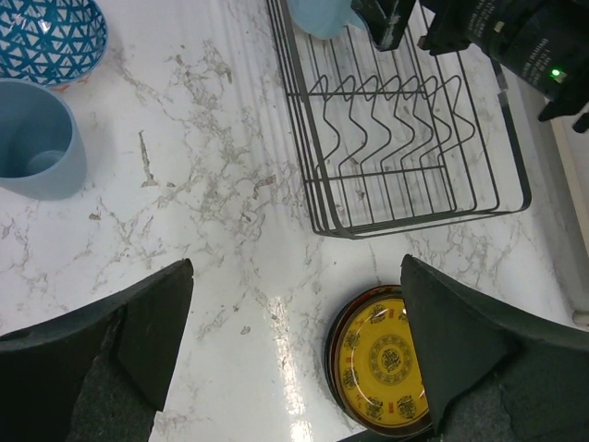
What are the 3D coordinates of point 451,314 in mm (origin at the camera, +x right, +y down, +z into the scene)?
(43, 26, 98)

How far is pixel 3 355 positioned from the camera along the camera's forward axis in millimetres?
56

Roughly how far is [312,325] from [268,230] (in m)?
0.117

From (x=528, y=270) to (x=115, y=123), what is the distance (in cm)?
58.5

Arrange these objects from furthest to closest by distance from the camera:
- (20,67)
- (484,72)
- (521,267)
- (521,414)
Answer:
(484,72) > (521,267) > (20,67) > (521,414)

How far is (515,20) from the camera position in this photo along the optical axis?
0.246 m

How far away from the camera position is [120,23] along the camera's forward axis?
1.326 feet

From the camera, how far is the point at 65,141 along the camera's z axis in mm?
346

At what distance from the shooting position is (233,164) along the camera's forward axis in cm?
41.4

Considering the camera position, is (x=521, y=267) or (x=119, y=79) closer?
(x=119, y=79)

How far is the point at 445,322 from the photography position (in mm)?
102

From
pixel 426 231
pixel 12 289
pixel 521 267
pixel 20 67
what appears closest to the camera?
pixel 12 289

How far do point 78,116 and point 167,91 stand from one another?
0.095m

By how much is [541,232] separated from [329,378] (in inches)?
16.37

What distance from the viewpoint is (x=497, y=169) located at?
549 mm

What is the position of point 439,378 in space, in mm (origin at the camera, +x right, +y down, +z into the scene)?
(44, 47, 107)

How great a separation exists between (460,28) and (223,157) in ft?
0.858

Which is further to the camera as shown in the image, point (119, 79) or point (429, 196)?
point (429, 196)

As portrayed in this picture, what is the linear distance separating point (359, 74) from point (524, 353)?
487 millimetres

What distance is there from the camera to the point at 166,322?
0.120 m

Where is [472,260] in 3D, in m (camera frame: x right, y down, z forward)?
(0.249, 0.055, 0.498)

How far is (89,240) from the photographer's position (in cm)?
35.2
